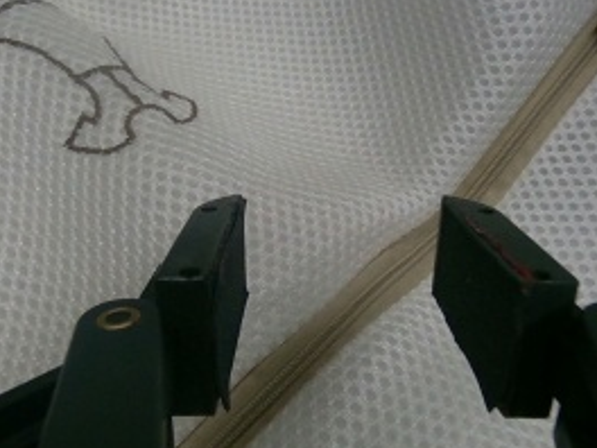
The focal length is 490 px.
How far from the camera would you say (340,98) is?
0.198 metres

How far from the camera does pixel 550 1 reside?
0.176 meters

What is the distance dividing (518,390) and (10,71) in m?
0.178

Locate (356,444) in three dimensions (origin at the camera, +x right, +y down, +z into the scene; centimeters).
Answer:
(1.7, 6.4, 14.5)

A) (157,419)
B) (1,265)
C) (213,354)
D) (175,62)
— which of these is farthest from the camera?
(175,62)

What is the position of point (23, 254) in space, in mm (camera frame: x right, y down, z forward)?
(-84, 9, 148)

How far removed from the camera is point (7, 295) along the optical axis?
0.136m

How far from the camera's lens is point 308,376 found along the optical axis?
15.3 centimetres

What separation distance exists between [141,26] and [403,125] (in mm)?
117

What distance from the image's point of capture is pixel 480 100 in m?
0.182

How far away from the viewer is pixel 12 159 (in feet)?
0.511

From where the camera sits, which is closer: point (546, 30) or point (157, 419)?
point (157, 419)

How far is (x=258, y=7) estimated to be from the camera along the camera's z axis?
202mm

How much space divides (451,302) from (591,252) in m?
0.109

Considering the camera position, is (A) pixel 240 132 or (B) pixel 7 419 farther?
(A) pixel 240 132

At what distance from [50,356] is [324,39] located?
15.2 cm

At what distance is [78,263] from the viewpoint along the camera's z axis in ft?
0.493

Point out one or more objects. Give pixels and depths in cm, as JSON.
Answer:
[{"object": "zipper", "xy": [494, 164], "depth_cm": 18.3}]
